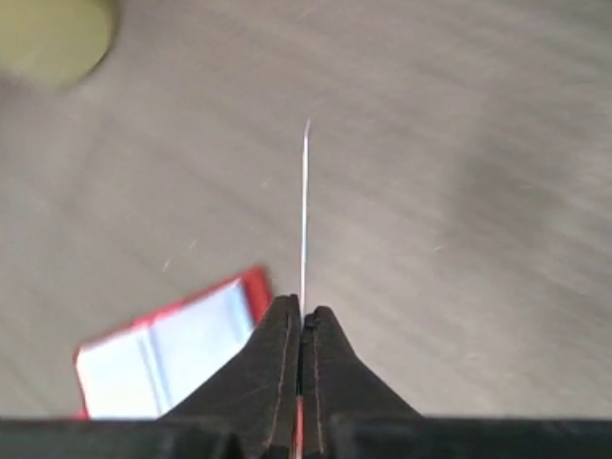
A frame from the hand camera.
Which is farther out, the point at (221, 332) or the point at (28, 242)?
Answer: The point at (28, 242) is the farther one.
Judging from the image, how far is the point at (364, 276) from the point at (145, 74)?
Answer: The distance is about 0.199 m.
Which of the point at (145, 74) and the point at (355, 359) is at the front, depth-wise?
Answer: The point at (355, 359).
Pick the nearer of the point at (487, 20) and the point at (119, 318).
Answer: The point at (487, 20) sits closer.
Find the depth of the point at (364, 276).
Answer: I'd estimate 0.323 m.
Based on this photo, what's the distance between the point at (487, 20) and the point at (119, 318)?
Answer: Close to 0.278 m.
